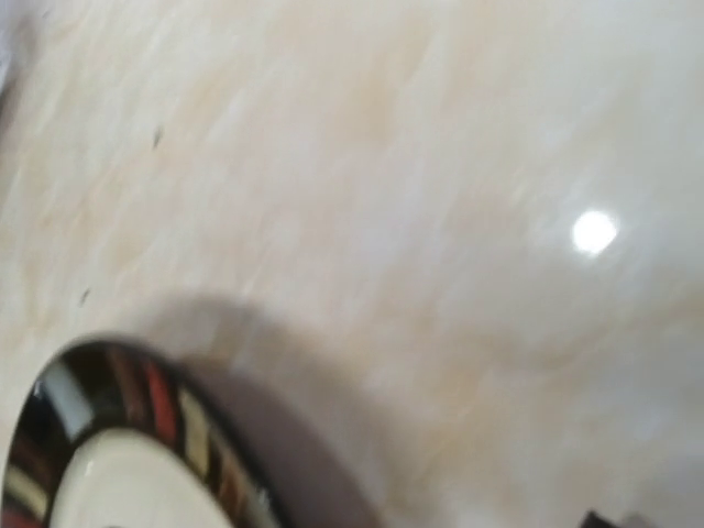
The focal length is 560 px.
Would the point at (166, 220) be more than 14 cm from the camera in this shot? yes
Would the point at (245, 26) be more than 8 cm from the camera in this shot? yes
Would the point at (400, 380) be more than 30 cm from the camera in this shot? no
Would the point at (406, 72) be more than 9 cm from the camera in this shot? yes
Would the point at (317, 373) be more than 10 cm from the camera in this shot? yes
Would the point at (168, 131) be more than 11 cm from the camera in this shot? yes
